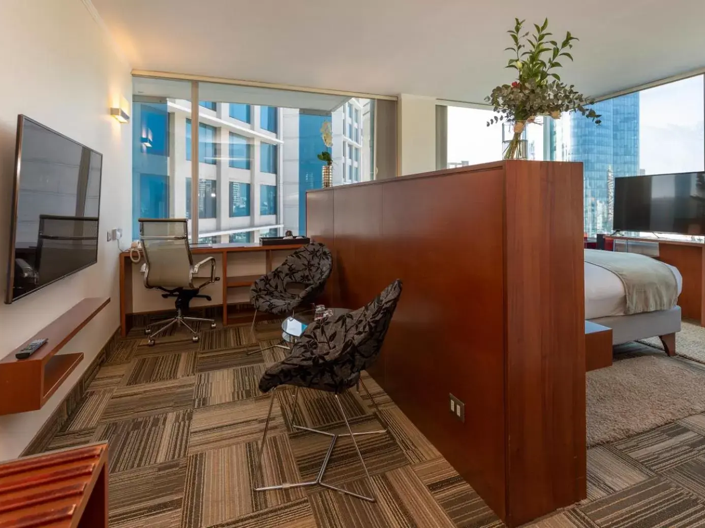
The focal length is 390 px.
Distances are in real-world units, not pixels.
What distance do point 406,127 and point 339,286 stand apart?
9.61ft

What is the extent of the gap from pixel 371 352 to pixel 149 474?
1.29 m

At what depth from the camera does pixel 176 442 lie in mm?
2241

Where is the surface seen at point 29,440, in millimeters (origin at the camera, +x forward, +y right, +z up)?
(2035, -1660, -912)

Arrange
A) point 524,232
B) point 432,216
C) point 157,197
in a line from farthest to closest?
point 157,197
point 432,216
point 524,232

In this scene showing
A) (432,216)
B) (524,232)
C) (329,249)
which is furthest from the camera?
(329,249)

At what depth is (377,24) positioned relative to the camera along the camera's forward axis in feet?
11.3

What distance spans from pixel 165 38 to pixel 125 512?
3.85m

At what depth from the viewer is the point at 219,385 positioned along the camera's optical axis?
299cm

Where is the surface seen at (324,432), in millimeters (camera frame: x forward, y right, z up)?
(2297, -167, -997)

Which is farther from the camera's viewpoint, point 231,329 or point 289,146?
point 289,146

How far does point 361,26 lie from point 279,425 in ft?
10.9

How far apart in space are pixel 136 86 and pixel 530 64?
14.6ft

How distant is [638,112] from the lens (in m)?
5.27

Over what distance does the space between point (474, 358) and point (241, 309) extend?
380 cm

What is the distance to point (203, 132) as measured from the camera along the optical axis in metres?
4.96

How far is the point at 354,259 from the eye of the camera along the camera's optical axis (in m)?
3.25

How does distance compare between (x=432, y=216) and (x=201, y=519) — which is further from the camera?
(x=432, y=216)

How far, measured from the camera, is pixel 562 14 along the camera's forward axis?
10.8 feet

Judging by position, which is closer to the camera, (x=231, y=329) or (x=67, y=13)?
(x=67, y=13)

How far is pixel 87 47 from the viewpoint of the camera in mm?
3001

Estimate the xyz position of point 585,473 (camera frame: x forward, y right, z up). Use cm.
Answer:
(174, 105, -95)

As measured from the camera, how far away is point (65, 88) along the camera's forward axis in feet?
8.35
